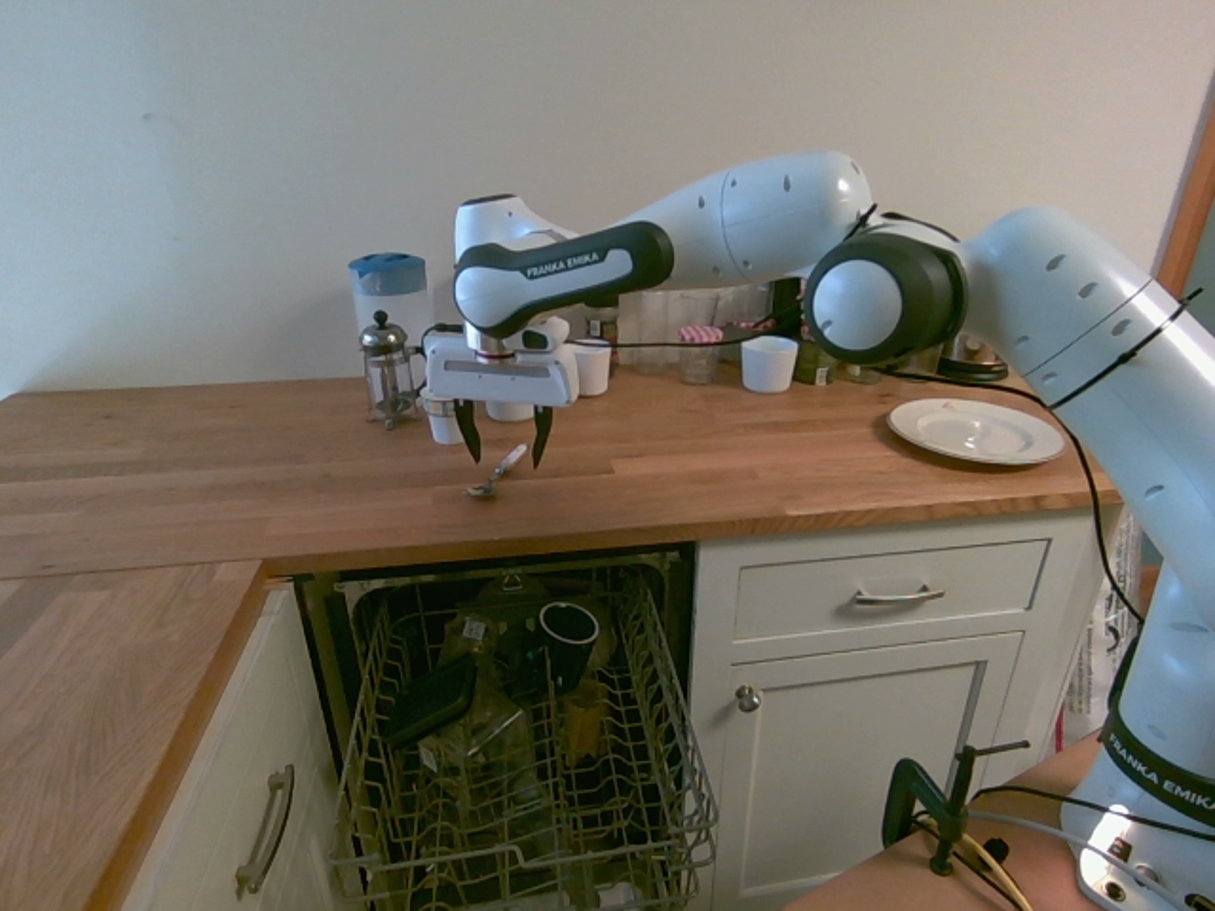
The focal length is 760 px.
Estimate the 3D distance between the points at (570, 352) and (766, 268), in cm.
33.6
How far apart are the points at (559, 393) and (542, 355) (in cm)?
5.6
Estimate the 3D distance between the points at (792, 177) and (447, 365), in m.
0.51
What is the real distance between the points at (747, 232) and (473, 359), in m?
0.43
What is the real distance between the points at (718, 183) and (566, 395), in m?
0.35
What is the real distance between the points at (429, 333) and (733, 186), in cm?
46.8
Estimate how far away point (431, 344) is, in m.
0.97
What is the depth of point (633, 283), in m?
0.71
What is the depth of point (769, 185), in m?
0.65
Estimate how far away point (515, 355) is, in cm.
94.9
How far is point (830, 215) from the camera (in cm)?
62.8
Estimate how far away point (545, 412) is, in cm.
98.6
